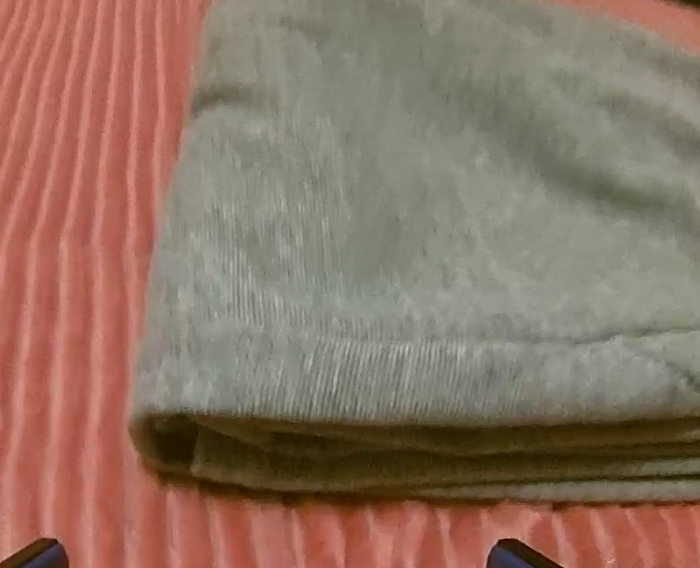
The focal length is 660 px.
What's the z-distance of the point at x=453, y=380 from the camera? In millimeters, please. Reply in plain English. The distance from the camera to the point at x=453, y=380 is 163 millimeters.
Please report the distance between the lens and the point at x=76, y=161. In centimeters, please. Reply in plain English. The estimated depth of the point at x=76, y=161 from the camera is 28.4 centimeters.
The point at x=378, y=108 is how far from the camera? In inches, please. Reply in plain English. The estimated depth of the point at x=378, y=108 from the camera is 9.3 inches.
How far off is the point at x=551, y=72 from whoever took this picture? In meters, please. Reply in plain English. In this image, the depth of the point at x=551, y=72 is roughly 0.244 meters.
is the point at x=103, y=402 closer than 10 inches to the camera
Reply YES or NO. YES
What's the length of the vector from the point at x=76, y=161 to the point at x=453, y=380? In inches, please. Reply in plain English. The point at x=76, y=161 and the point at x=453, y=380 are 8.3 inches apart.
